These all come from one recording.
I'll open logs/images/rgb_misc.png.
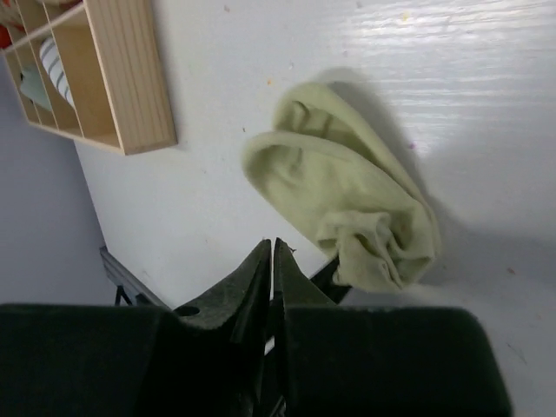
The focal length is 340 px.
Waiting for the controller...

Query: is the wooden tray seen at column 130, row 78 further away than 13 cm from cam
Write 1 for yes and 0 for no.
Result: 1
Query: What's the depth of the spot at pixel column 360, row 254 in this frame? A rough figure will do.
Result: Roughly 16 cm.
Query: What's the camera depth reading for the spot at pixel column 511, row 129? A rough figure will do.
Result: Roughly 12 cm.
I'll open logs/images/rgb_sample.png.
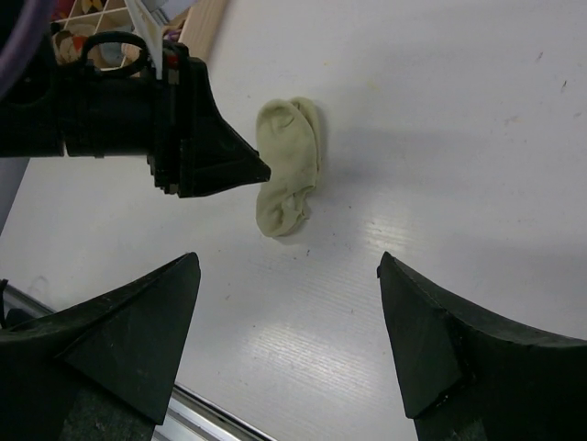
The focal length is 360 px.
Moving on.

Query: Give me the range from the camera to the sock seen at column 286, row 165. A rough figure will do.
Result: Roughly 41 cm.
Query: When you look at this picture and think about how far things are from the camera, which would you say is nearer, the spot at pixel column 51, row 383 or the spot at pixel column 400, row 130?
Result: The spot at pixel column 51, row 383.
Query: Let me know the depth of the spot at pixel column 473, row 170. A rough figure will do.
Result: Roughly 32 cm.
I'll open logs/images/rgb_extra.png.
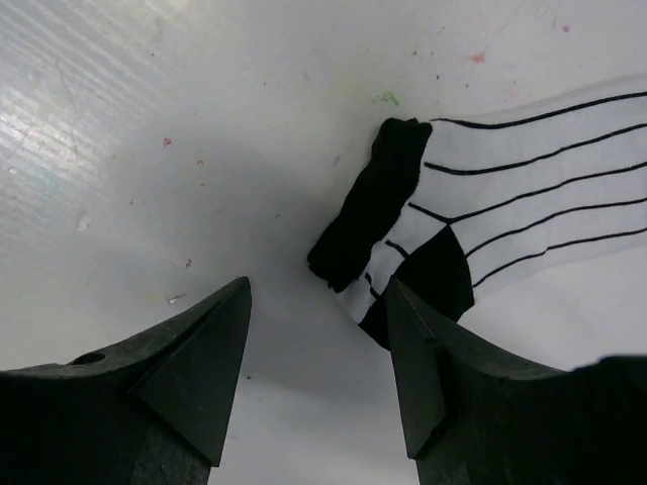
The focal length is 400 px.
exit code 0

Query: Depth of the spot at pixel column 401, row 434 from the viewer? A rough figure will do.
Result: Roughly 21 cm.
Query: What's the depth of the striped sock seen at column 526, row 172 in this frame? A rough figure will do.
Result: Roughly 18 cm.
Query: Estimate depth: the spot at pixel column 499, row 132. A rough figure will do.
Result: Roughly 16 cm.
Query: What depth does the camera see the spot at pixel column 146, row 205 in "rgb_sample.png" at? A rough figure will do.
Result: Roughly 50 cm.
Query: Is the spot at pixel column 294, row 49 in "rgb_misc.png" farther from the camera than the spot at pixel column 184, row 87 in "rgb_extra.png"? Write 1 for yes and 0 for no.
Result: 1
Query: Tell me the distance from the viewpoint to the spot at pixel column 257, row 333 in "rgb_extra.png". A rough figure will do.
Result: Roughly 16 cm.
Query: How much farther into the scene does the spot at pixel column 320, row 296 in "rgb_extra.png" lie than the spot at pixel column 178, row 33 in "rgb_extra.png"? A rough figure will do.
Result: Roughly 5 cm.
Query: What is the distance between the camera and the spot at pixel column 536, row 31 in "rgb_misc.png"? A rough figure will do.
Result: Roughly 11 cm.
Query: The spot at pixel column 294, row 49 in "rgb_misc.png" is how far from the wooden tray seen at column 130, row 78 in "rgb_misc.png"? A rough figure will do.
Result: Roughly 16 cm.
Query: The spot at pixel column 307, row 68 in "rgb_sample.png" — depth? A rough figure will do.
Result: Roughly 43 cm.
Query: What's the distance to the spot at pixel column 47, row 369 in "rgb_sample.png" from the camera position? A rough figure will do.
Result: Roughly 6 cm.
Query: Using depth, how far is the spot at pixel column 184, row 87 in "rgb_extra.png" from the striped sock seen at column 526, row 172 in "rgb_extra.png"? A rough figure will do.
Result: Roughly 14 cm.
